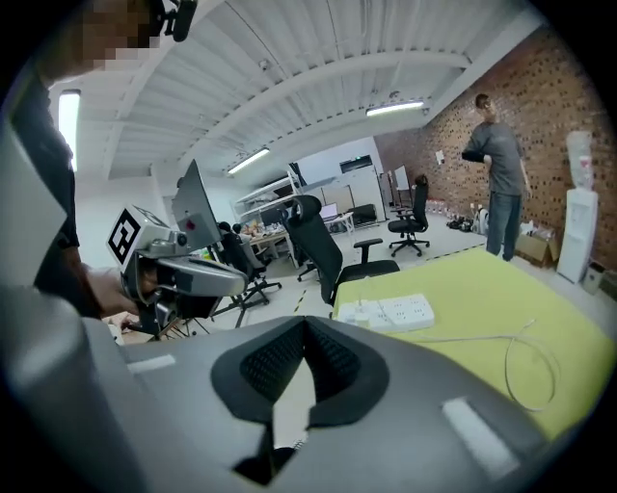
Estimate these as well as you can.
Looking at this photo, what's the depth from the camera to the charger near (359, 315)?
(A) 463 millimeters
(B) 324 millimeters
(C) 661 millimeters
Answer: (B) 324 millimeters
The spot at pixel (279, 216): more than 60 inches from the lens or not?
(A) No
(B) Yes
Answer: (B) Yes
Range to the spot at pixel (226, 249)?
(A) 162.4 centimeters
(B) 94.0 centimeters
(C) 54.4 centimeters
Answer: (A) 162.4 centimeters
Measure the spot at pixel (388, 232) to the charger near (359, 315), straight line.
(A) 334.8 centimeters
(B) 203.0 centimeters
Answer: (A) 334.8 centimeters
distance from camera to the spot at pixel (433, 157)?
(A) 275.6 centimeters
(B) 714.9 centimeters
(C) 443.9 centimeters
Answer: (A) 275.6 centimeters
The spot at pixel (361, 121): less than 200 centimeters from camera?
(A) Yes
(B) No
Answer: (B) No
